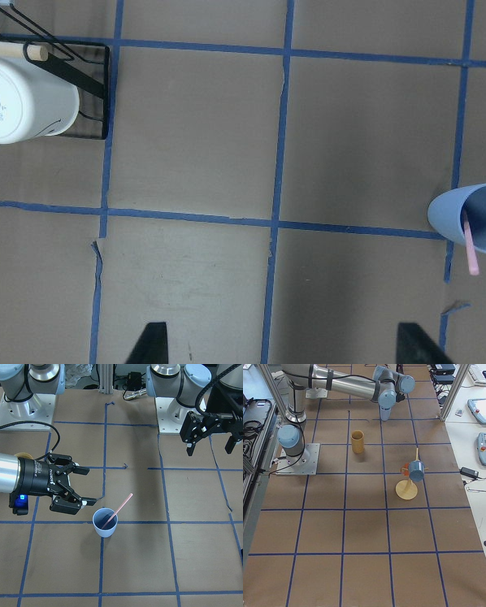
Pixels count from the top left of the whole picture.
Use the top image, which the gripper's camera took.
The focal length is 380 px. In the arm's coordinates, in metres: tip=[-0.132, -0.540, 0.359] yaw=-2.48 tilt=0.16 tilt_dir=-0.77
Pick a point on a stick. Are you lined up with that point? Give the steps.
Stick: at (471, 251)
Spot straight below the gripper: (268, 251)
Gap right in the picture ≈ 0.221 m
Gap up in the picture ≈ 0.005 m
Picture right, in the arm's axes = (cos(yaw), sin(yaw)) = (cos(-2.48), sin(-2.48)) = (-0.789, -0.614)
Picture up, in the arm's axes = (-sin(yaw), cos(yaw)) = (0.614, -0.789)
Move = gap right × picture right + gap up × picture up = 0.221 × (-0.789, -0.614) + 0.005 × (0.614, -0.789) = (-0.171, -0.140) m
New position = tip + move = (-0.132, -0.540) + (-0.171, -0.140) = (-0.303, -0.680) m
Distance to move = √((-0.171)² + (-0.140)²) = 0.221 m
Lined up (within 0.02 m)? 0.221 ≥ 0.02, so no
